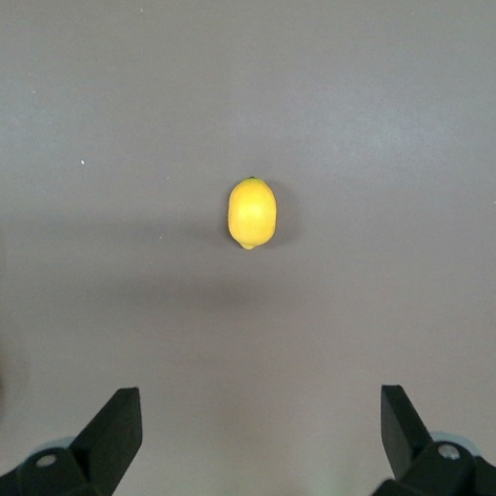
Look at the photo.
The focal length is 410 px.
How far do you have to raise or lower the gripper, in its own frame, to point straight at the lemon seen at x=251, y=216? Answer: 5.5 cm up
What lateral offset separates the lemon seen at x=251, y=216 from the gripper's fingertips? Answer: 3.2 cm to the left
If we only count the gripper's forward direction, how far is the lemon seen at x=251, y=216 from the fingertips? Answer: about 35.4 cm
